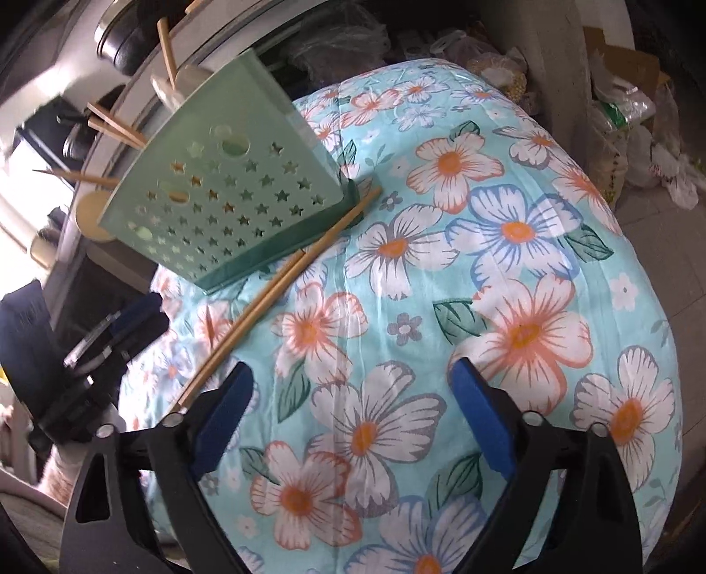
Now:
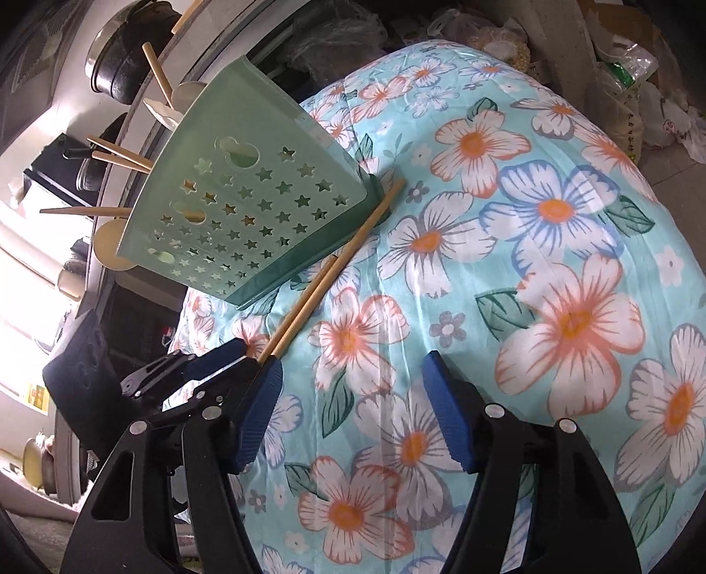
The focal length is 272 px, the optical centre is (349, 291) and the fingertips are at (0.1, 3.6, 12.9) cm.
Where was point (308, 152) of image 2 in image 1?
[294, 150]
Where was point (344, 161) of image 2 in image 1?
[326, 163]
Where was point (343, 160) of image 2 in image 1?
[326, 162]
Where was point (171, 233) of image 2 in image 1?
[154, 211]
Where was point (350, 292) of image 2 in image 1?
[316, 287]
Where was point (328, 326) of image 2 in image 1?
[292, 317]
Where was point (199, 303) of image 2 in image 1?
[168, 284]
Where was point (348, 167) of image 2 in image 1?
[330, 169]
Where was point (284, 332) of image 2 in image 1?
[246, 317]
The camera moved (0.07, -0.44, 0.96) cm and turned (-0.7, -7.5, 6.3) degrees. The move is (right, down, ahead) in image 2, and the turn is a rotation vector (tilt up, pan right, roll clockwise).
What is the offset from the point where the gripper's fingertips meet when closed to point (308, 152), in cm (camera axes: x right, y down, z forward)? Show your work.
Match in image 1: (294, 150)
Lens distortion: too large to triangulate
Depth ≈ 13.9 cm
Right of the camera ≈ -2.3 cm
Down from the camera ≈ -7.9 cm
Offset = (right, down, depth) − fingertips = (-2.3, -7.9, 13.9) − (0.1, 3.6, 12.9) = (-2.4, -11.5, 1.0) cm
Between the fingers? no
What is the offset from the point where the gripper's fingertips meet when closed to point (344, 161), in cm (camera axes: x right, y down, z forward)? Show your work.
Match in image 1: (326, 163)
Lens distortion: small
With the camera's turn undone = (326, 163) rotated by (0.7, 7.5, -6.3) degrees = (347, 161)
Disparity in x = 347 − 344 = 3 px, too small to triangulate
Depth ≈ 16.4 cm
Right of the camera ≈ -0.4 cm
Down from the camera ≈ -8.6 cm
Offset = (right, down, depth) − fingertips = (-0.4, -8.6, 16.4) − (0.1, 3.6, 12.9) = (-0.5, -12.2, 3.5) cm
Between the fingers? no
